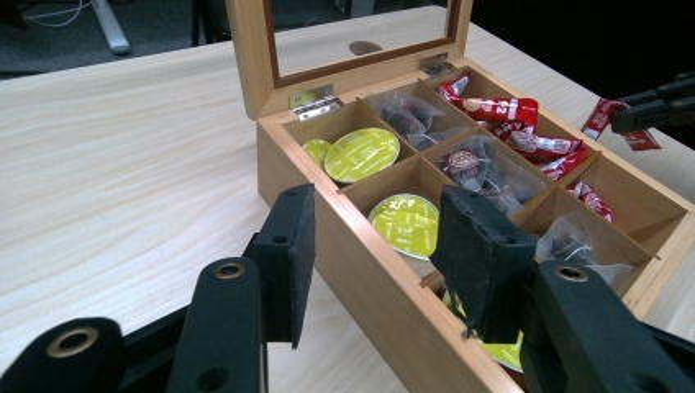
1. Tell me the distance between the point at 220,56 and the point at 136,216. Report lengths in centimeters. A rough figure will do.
About 24 cm apart.
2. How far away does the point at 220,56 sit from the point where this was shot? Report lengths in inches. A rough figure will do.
Looks like 16 in.
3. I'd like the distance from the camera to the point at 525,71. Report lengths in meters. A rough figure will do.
0.52 m.
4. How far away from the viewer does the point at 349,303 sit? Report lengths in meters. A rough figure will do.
That's 0.23 m.
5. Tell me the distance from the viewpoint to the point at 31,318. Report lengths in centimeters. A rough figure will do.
It's roughly 20 cm from the lens.
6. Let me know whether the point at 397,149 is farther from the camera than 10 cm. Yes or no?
Yes
